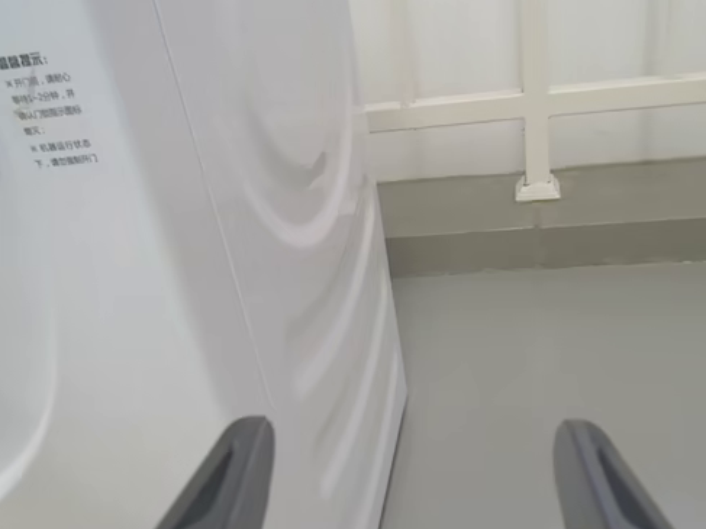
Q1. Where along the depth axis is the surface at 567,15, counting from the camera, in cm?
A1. That's 118.4 centimeters.

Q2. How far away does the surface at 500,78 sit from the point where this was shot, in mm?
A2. Close to 1232 millimeters.

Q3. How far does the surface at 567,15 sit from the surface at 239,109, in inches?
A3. My estimate is 35.8 inches.

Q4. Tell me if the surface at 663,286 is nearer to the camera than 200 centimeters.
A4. yes

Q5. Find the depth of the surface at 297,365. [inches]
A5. That's 19.3 inches.

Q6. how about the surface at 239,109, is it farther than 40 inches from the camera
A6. no

